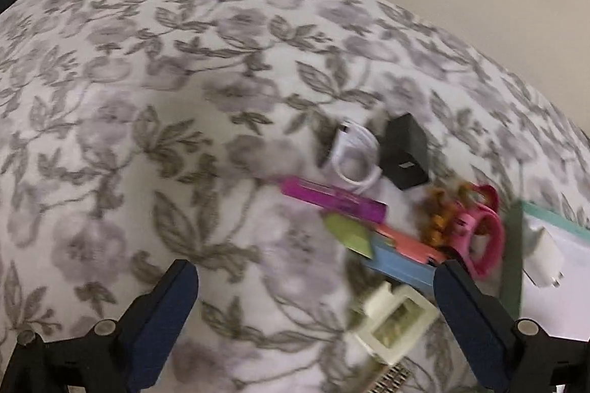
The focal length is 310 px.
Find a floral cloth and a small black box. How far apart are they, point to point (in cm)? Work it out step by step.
Floral cloth: pixel (116, 130), depth ≈ 23.8 cm
Small black box: pixel (404, 150), depth ≈ 22.7 cm
Difference in the image plane ≈ 24.6 cm
Depth difference = 23.8 - 22.7 = 1.1 cm
Total distance = √(difference in the image plane² + depth difference²) = √(24.6² + 1.1²) = 24.6 cm
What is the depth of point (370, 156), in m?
0.262
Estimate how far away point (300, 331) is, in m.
0.194
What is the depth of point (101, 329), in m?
0.066
